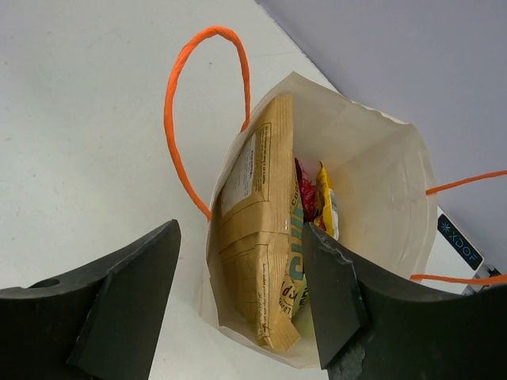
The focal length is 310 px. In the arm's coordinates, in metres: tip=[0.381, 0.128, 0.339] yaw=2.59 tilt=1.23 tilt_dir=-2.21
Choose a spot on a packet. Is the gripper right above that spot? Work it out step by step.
Packet: at (257, 197)
Where the gripper would land: (196, 277)
Error right in the picture ≈ 0.032 m
Error up in the picture ≈ 0.049 m
Picture right, in the arm's axes = (cos(yaw), sin(yaw)) = (cos(2.59), sin(2.59)) = (-0.852, 0.524)
Picture up, in the arm's axes = (-sin(yaw), cos(yaw)) = (-0.524, -0.852)
Move = error right * picture right + error up * picture up = 0.032 * (-0.852, 0.524) + 0.049 * (-0.524, -0.852) = (-0.053, -0.025) m
New position = tip + move = (0.381, 0.128) + (-0.053, -0.025) = (0.328, 0.103) m
Length of the move = sqrt((-0.053)^2 + (-0.025)^2) = 0.059 m
Lined up (within 0.02 m)? 0.059 >= 0.02, so no
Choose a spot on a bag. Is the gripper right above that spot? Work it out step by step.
Bag: at (374, 154)
Where the gripper would land: (196, 277)
Error right in the picture ≈ 0.153 m
Error up in the picture ≈ 0.107 m
Picture right, in the arm's axes = (cos(yaw), sin(yaw)) = (cos(2.59), sin(2.59)) = (-0.852, 0.524)
Picture up, in the arm's axes = (-sin(yaw), cos(yaw)) = (-0.524, -0.852)
Move = error right * picture right + error up * picture up = 0.153 * (-0.852, 0.524) + 0.107 * (-0.524, -0.852) = (-0.186, -0.011) m
New position = tip + move = (0.381, 0.128) + (-0.186, -0.011) = (0.195, 0.117) m
Length of the move = sqrt((-0.186)^2 + (-0.011)^2) = 0.186 m
Lined up (within 0.02 m)? 0.186 >= 0.02, so no
